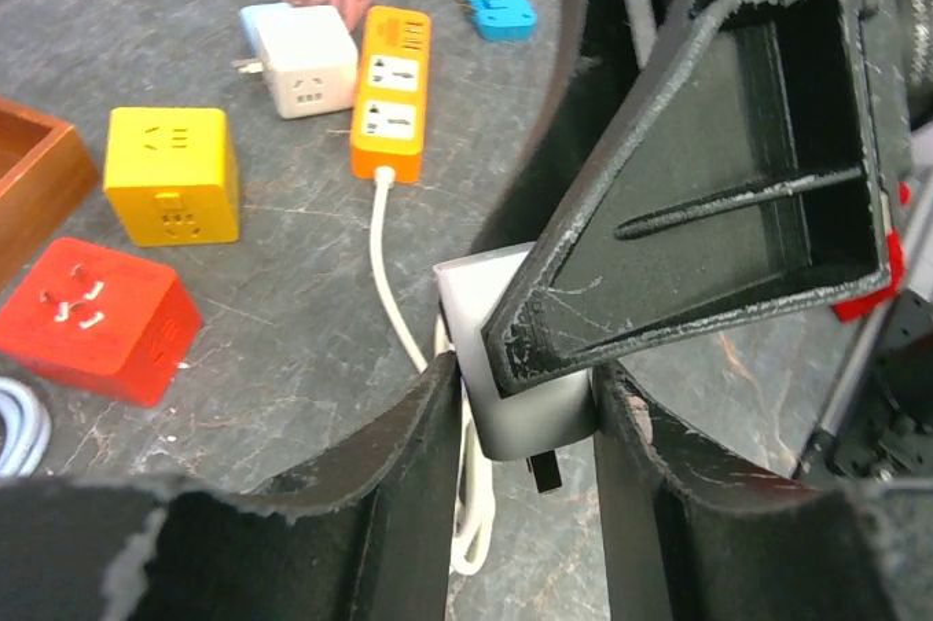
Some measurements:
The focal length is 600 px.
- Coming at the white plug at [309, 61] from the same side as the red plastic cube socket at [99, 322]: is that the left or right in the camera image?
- Left.
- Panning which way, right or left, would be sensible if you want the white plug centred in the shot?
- Left.
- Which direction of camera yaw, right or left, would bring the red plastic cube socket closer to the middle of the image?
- Left.
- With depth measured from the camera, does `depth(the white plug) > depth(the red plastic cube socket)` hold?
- Yes.
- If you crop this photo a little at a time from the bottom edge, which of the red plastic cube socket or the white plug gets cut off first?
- The red plastic cube socket.
